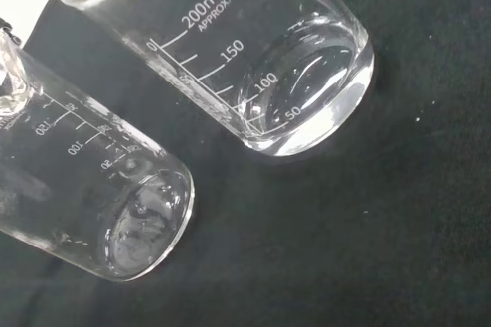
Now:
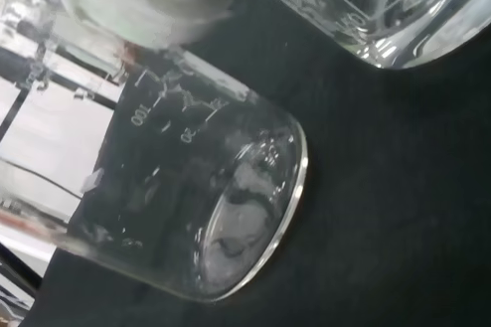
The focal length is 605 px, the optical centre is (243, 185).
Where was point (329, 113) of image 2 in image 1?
[209, 163]
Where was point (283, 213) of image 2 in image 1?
[177, 227]
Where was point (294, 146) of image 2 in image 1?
[185, 183]
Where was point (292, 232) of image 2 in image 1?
[183, 240]
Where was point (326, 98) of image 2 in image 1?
[207, 151]
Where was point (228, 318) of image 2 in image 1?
[133, 293]
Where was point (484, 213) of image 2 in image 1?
[291, 247]
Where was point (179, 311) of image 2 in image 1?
[90, 286]
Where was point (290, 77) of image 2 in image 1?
[180, 124]
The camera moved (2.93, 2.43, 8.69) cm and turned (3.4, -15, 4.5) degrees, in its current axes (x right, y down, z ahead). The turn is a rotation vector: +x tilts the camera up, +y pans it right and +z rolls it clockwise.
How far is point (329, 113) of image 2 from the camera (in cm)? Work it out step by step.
Same point in image 1: (209, 163)
Lens distortion: small
With the camera's turn undone = (209, 163) rotated by (-3.4, 15, -4.5) degrees = (369, 195)
Shift in y = 195 - 113 = 82 px
Pixels from centre = 195 - 185 = 10 px
Depth = (focal length * move down - pixels from centre * move ahead) / shift = (605 * 2.43 - 10 * 8.69) / 82 = (1470.15 - 86.9) / 82 = 1383.25 / 82 = 16.9 cm
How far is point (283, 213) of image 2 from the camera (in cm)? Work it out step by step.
Same point in image 1: (177, 227)
Lens distortion: small
With the camera's turn undone = (177, 227) rotated by (-3.4, 15, -4.5) degrees = (341, 263)
Shift in x = 341 - 283 = 58 px
Pixels from centre = 341 - 243 = 98 px
Depth = (focal length * move right - pixels from centre * move ahead) / shift = (605 * 2.93 - 98 * 8.69) / 58 = (1772.65 - 851.62) / 58 = 921.03 / 58 = 15.9 cm
